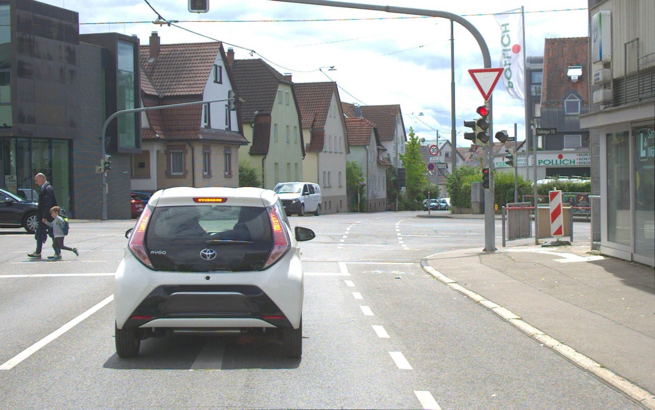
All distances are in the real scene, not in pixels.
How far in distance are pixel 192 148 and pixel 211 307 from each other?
62.9 meters

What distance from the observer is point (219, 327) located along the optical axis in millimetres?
9471

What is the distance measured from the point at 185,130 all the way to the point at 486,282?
54.8 metres

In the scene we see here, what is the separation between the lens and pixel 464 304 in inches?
610

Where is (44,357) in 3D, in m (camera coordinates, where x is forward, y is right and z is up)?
(10.32, -2.48, -1.37)

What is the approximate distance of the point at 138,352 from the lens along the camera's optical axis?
975 cm

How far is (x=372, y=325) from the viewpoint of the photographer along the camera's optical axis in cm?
1271

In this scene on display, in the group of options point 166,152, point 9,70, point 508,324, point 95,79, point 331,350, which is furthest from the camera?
point 166,152

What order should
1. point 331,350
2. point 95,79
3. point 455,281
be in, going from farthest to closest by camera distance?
point 95,79
point 455,281
point 331,350

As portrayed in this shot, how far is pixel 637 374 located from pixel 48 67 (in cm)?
4686

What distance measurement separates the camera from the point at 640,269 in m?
18.9

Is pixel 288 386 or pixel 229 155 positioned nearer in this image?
pixel 288 386

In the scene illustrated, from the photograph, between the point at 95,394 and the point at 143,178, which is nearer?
the point at 95,394

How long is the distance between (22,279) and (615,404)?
509 inches

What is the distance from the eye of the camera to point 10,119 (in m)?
51.8

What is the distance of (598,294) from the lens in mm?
15733

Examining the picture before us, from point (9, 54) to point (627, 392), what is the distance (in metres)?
46.6

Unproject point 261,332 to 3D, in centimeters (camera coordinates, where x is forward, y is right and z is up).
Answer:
(947, -52, -106)

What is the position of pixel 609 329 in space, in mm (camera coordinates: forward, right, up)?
(12228, 2969, -1337)

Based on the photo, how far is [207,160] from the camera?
71843mm

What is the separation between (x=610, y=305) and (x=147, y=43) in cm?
5211

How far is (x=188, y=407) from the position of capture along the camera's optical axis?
26.2ft

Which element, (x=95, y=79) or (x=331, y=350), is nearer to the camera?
(x=331, y=350)
